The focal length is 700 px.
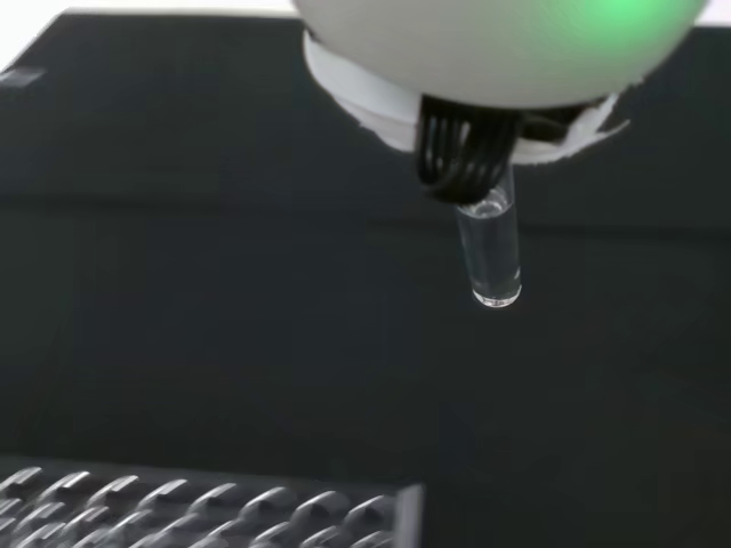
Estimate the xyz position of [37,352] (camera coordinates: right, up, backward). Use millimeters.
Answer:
(-222, -52, -472)

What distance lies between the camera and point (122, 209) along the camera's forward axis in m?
0.576

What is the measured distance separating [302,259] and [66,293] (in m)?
0.171

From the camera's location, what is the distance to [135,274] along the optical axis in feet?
1.714

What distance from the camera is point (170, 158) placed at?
0.625 m

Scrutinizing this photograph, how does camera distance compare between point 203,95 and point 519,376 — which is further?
point 203,95

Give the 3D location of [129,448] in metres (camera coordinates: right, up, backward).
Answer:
(-0.142, -0.103, -0.417)

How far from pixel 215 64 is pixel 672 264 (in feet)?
1.633

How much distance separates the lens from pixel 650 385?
0.433 metres

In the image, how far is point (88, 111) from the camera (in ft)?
2.236

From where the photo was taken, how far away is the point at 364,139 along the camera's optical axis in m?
0.639

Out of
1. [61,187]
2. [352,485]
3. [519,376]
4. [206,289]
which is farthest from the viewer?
[61,187]

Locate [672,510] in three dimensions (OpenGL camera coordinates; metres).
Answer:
(0.162, -0.126, -0.376)

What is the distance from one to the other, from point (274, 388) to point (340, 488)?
0.280 feet

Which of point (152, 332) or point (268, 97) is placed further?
point (268, 97)

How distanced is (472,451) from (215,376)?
17.1 centimetres

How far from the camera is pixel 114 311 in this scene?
0.497 m

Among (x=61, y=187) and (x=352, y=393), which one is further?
(x=61, y=187)

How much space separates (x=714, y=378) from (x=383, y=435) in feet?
0.680

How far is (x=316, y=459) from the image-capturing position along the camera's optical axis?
1.345 feet

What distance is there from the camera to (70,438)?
1.384 feet

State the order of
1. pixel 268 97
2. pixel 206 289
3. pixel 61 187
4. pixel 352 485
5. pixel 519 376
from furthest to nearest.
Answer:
pixel 268 97
pixel 61 187
pixel 206 289
pixel 519 376
pixel 352 485

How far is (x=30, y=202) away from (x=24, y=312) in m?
0.128
